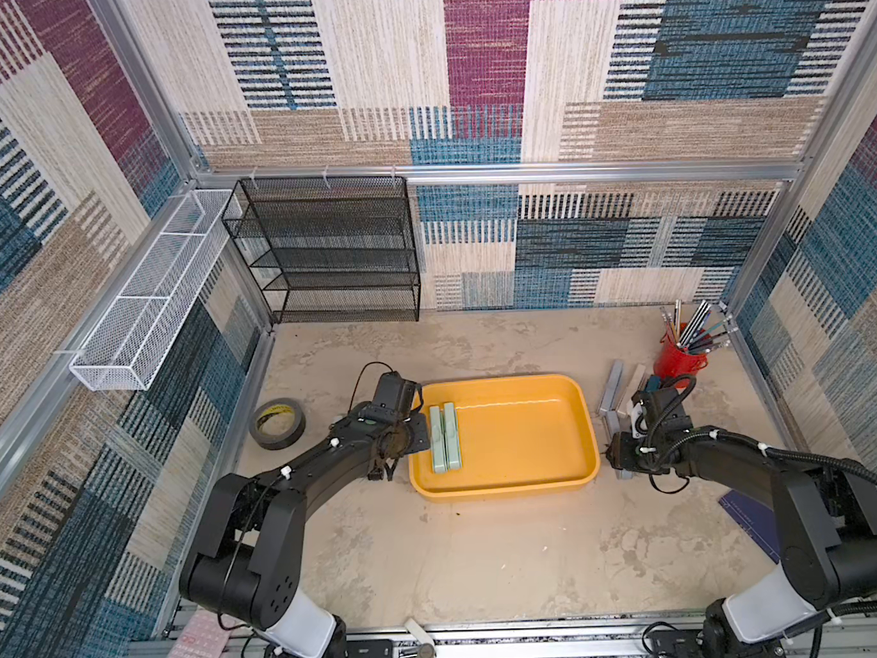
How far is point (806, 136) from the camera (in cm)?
92.7
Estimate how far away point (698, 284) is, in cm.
122.1
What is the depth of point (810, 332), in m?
0.985
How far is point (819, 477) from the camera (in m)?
0.512
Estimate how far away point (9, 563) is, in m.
0.580
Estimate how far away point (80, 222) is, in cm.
69.5
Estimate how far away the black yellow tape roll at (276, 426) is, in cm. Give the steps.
Edges: (249, 426), (304, 426)
Actual size: about 11.5 cm
Apparent size = 304 - 249 = 55 px
Focal length: about 490 px
Distance = focal length * actual size / apparent size = 490 * 11.5 / 55 = 102.5 cm
